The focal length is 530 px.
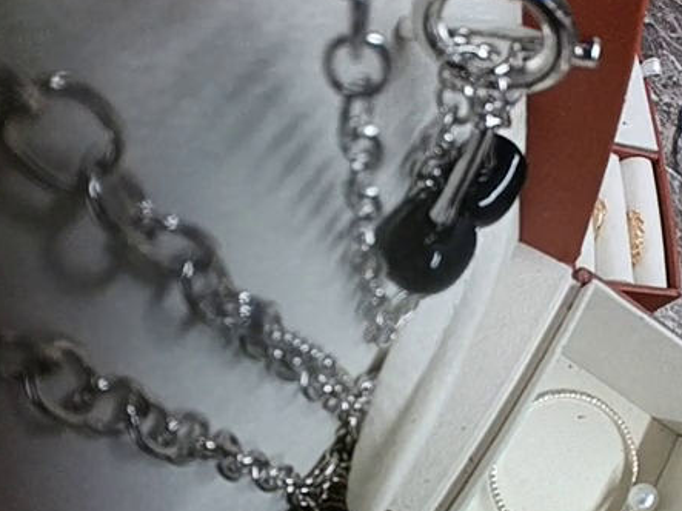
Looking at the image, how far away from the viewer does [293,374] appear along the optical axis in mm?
62

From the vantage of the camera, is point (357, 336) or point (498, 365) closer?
point (357, 336)

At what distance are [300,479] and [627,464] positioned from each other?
12.5 cm

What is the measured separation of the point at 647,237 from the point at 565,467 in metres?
0.092

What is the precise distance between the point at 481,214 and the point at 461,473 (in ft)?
0.212

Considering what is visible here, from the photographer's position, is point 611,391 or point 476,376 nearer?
point 476,376

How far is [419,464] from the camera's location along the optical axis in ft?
0.334

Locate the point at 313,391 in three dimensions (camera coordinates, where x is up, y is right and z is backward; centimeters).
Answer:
(-1.8, -0.4, -6.7)

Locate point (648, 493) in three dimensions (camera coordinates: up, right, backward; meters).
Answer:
(-0.076, 0.098, -0.137)

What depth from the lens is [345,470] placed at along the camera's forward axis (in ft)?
0.261

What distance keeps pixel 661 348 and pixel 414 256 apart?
11.4 cm

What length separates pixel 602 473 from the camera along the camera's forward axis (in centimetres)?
14.4

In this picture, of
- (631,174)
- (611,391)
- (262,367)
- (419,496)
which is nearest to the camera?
(262,367)

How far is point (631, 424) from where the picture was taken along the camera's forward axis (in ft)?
0.484

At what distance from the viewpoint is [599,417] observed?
14.9 cm

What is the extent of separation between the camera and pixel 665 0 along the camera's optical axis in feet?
0.838

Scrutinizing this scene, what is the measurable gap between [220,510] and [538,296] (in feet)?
0.268

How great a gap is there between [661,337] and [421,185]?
0.373ft

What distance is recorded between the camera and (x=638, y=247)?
6.95 inches

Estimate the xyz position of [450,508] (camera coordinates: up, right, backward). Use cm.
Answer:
(-5.7, 2.5, -10.8)

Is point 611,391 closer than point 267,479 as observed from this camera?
No

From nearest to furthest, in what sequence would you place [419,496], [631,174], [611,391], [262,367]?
[262,367], [419,496], [611,391], [631,174]

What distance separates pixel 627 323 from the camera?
13.5cm
